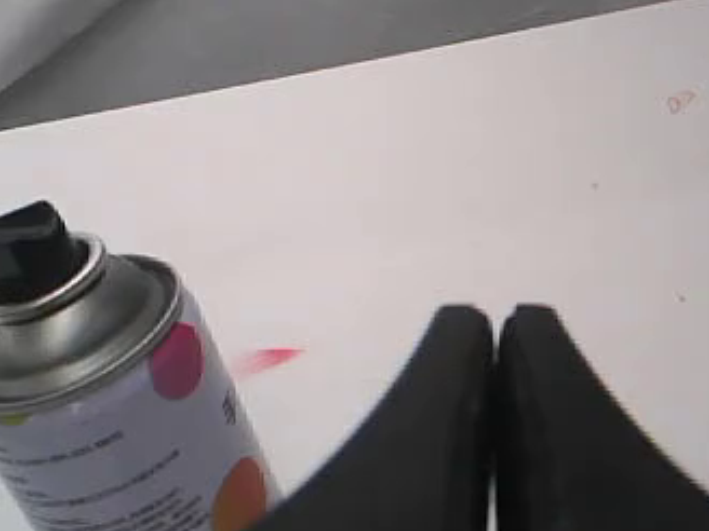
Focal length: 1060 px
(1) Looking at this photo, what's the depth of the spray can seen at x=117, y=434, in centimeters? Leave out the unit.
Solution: 26.8
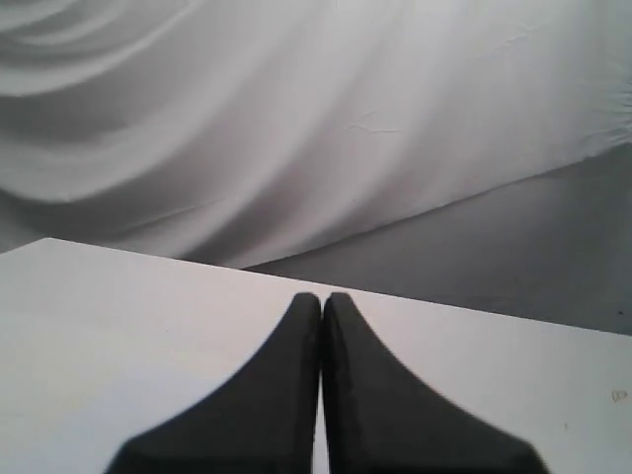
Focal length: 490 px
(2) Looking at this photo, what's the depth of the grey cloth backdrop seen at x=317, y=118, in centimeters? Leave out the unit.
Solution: 101.0
